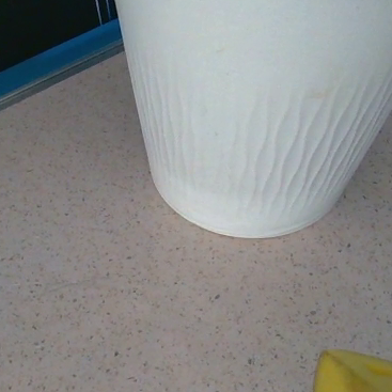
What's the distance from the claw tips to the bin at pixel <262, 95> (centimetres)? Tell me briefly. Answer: The bin at pixel <262, 95> is 22.8 cm away.
